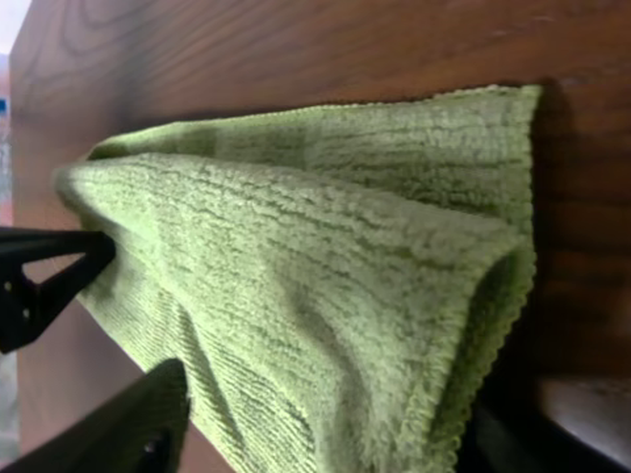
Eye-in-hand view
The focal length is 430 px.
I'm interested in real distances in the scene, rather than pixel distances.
**How far is the point at (413,335) from the point at (330,47)? Roughly is fine.**
Roughly 88 mm

**For this image, determine the depth of the point at (69,285). Roughly is fine.**
Roughly 267 mm

**Is the point at (330,47) less than 74 mm from the camera?**
No

**Tell me whether the point at (413,335) is closer to the camera than the point at (354,129).**
Yes

**depth from camera for the point at (321,372)
Roughly is fine.**
Roughly 108 mm

